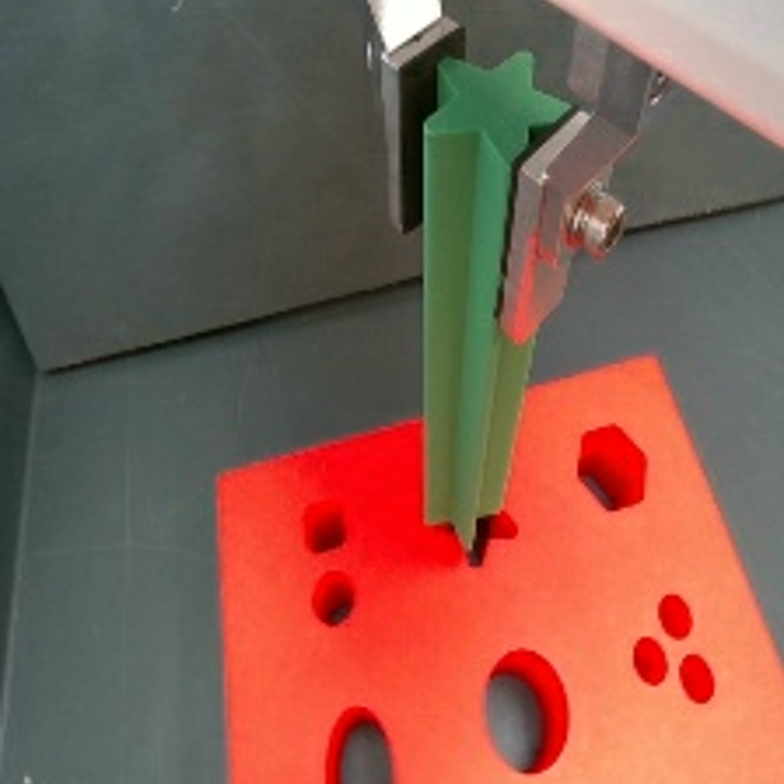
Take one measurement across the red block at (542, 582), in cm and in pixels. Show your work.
True size ~ 23.5 cm
Opposite edges: (222, 582), (747, 582)
Apparent size = 747 - 222 = 525 px
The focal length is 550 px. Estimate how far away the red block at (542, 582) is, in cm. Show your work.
Distance from the camera = focal length * true size / apparent size = 550 * 23.5 / 525 = 24.6 cm
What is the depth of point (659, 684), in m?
0.231
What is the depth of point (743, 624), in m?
0.240
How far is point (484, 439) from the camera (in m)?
0.177
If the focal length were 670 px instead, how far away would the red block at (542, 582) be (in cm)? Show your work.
Distance from the camera = focal length * true size / apparent size = 670 * 23.5 / 525 = 30.0 cm
